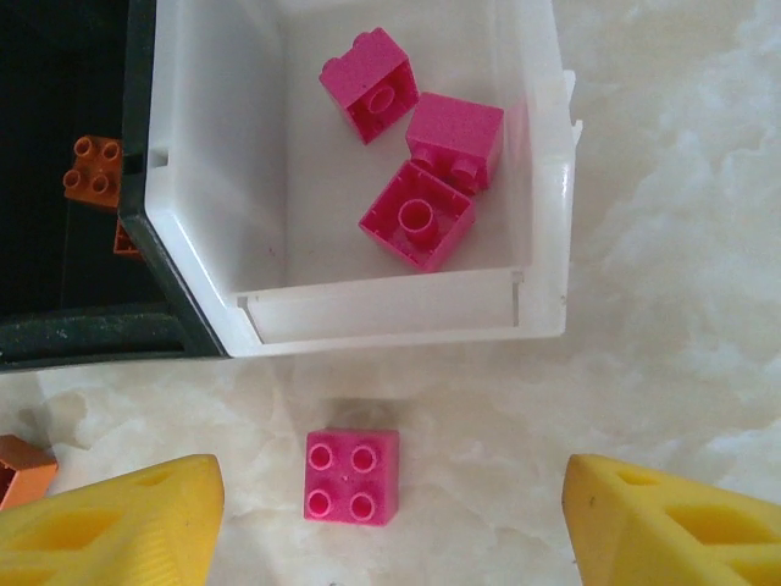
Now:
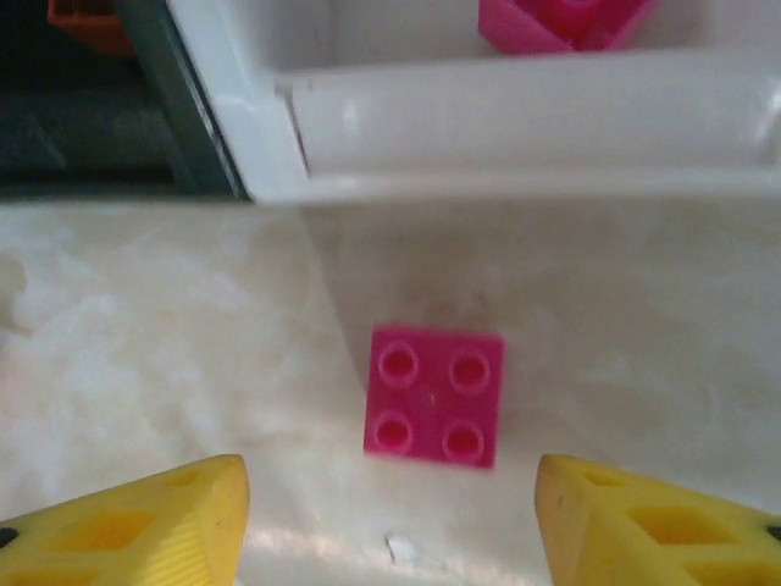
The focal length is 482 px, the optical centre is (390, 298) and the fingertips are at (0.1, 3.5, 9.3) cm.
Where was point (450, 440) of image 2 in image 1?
[354, 506]
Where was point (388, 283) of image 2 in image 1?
[324, 401]
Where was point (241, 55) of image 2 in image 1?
[216, 287]
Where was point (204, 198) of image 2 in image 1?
[202, 357]
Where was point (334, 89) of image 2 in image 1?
[272, 299]
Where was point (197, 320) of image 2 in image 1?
[200, 432]
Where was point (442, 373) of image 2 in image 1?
[346, 460]
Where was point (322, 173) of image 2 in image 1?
[271, 342]
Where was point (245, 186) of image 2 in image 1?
[226, 351]
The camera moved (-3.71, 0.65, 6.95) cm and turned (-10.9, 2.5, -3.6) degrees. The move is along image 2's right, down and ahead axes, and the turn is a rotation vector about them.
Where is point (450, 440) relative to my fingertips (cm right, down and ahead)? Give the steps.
Same point in image 1: (354, 506)
Lens distortion: small
Without the rotation = (354, 506) rotated by (10.9, -2.5, 3.6) degrees = (326, 402)
Shift in x = 326 - 450 = -124 px
Pixels from centre = 326 - 390 = -64 px
Depth = (focal length * move right - pixels from centre * move ahead) / shift = (482 * (-3.71) - (-64) * 6.95) / (-124) = (-1788.22 - (-444.8)) / (-124) = -1343.42 / (-124) = 10.8 cm
Right of the camera = (x - centre x) * depth / focal length = (450 - 390) * 10.8 / 482 = 1.3 cm
Down from the camera = (y - centre y) * depth / focal length = (440 - 298) * 10.8 / 482 = 3.2 cm
From the fingertips = (right, down, depth) - fingertips = (1.3, 3.2, 10.8) - (0.1, 3.5, 9.3) = (1.2, -0.3, 1.5) cm
Between the fingers? maybe
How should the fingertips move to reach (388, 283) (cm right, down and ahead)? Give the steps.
Same point in image 1: (324, 401)
Lens distortion: small
Without the rotation = (324, 401) rotated by (10.9, -2.5, 3.6) degrees = (301, 303)
Shift in x = 301 - 388 = -87 px
Pixels from centre = 301 - 390 = -89 px
Depth = (focal length * move right - pixels from centre * move ahead) / shift = (482 * (-3.71) - (-89) * 6.95) / (-87) = (-1788.22 - (-618.55)) / (-87) = -1169.67 / (-87) = 13.4 cm
Right of the camera = (x - centre x) * depth / focal length = (388 - 390) * 13.4 / 482 = -0.1 cm
Down from the camera = (y - centre y) * depth / focal length = (283 - 298) * 13.4 / 482 = -0.4 cm
From the fingertips = (right, down, depth) - fingertips = (-0.1, -0.4, 13.4) - (0.1, 3.5, 9.3) = (-0.2, -3.9, 4.1) cm
Between the fingers? no
